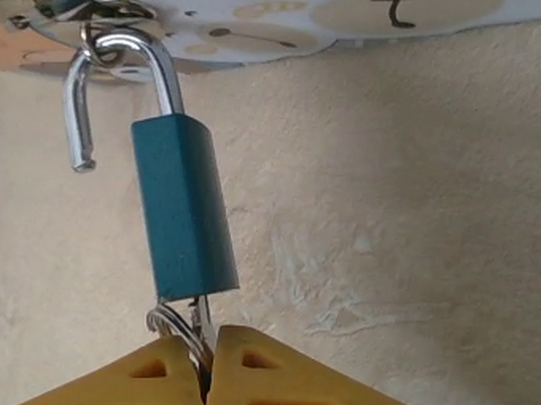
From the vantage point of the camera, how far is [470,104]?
0.103 meters

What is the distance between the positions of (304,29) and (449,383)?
62 millimetres

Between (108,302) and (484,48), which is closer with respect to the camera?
(484,48)

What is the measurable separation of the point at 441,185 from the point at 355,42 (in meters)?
0.030

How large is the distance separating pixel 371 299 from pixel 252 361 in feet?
0.117

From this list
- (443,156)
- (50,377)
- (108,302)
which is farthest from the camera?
(50,377)

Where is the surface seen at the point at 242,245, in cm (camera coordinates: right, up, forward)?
(-0.6, -0.9, 13.9)

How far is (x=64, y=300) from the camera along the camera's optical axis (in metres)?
0.196

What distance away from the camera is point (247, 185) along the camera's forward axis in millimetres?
139

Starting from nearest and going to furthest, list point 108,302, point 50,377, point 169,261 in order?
1. point 169,261
2. point 108,302
3. point 50,377

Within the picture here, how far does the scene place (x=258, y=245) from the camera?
0.136m

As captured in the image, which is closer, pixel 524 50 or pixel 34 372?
pixel 524 50

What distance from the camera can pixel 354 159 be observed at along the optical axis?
0.390ft

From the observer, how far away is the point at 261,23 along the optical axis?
103 mm

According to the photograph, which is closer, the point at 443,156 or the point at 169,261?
the point at 169,261

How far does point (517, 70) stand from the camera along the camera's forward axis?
9.8 cm

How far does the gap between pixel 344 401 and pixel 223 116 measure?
3.33 inches

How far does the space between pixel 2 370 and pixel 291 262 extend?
5.91 inches

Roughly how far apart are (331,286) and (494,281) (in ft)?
0.102

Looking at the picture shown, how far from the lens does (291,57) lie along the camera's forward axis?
131 mm

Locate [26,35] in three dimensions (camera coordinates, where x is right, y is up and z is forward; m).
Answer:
(-0.046, 0.031, 0.111)

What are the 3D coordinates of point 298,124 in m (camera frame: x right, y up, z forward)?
(0.006, 0.016, 0.129)

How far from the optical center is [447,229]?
105 mm
